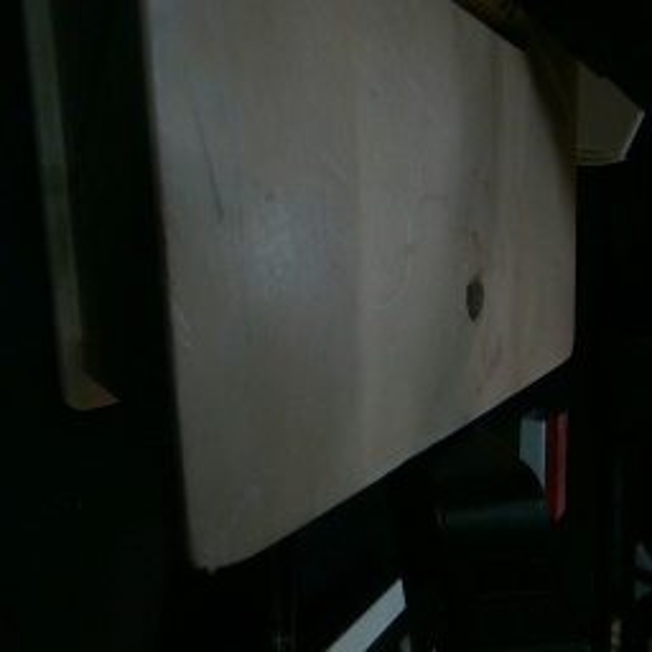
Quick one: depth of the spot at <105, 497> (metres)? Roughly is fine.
about 0.13m
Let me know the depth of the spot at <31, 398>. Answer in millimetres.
about 118mm
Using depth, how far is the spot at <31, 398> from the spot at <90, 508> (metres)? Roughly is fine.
about 0.03m
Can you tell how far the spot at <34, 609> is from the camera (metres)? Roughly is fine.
about 0.12m
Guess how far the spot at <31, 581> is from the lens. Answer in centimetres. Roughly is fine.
about 12cm
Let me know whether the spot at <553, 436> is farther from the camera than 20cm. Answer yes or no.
yes
